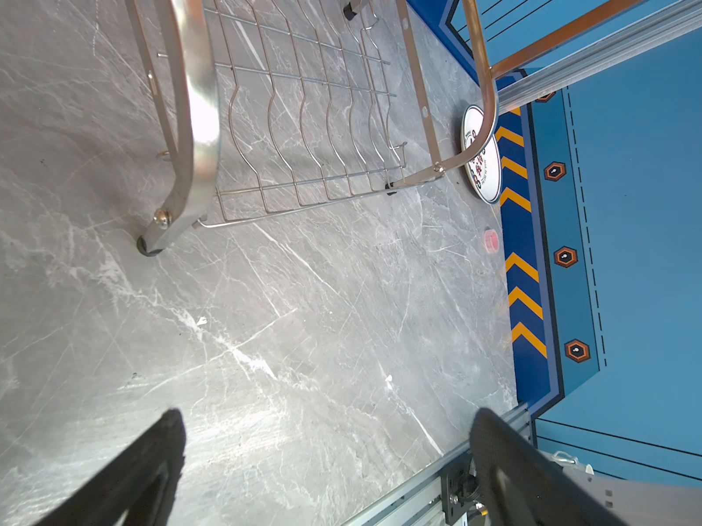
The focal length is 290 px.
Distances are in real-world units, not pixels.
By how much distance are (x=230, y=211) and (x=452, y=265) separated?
409 millimetres

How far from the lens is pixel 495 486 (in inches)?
3.56

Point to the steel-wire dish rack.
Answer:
(198, 136)

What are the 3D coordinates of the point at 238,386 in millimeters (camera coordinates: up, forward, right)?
(-97, 243, -95)

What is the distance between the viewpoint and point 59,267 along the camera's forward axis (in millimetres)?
168

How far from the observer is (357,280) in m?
0.36

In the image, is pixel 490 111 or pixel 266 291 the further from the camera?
pixel 490 111

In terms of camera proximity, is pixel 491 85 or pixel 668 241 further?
pixel 668 241

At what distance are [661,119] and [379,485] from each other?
0.84m

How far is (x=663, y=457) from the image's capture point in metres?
0.60

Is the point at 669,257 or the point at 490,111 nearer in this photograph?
the point at 490,111

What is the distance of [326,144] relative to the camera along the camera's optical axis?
1.128 ft

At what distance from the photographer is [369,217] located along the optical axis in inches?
15.26

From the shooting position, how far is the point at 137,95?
0.679ft

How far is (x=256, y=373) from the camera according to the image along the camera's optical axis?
10.04 inches

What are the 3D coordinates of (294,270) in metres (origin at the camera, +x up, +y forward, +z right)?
(-0.007, 0.294, -0.059)

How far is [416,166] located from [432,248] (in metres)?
0.13

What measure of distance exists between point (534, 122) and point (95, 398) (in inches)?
38.28
